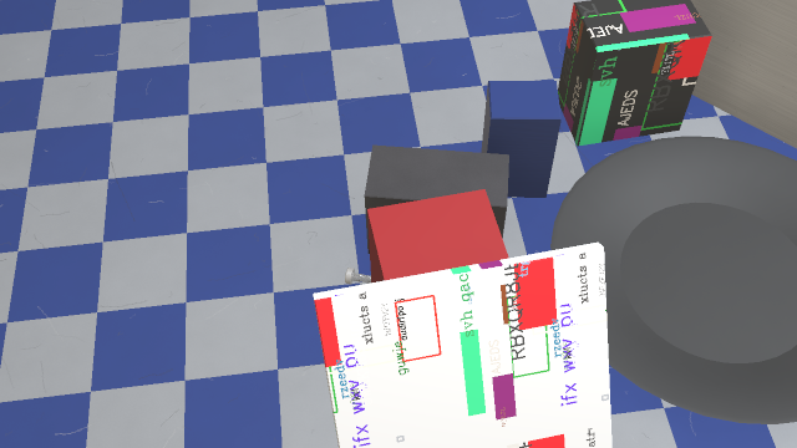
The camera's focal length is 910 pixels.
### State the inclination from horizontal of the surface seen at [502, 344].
58°

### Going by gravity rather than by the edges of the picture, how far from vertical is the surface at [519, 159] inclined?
0°

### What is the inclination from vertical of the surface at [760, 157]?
72°

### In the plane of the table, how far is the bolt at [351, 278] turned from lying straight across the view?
13°

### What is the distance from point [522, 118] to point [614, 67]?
7.5 centimeters

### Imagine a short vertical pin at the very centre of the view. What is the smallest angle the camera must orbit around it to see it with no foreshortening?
53°

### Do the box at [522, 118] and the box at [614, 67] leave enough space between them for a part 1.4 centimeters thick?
yes

